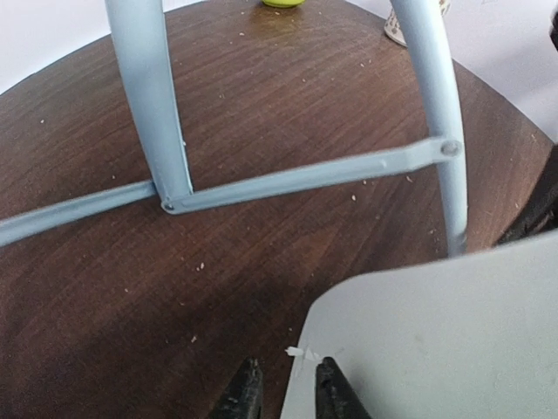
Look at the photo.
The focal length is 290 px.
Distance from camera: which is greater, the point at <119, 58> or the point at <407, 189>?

the point at <407, 189>

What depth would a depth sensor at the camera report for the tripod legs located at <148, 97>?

approx. 9.7 centimeters

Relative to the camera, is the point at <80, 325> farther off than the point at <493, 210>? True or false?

false

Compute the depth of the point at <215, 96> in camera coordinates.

approx. 27.5 centimeters

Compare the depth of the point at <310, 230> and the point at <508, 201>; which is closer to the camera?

the point at <310, 230>

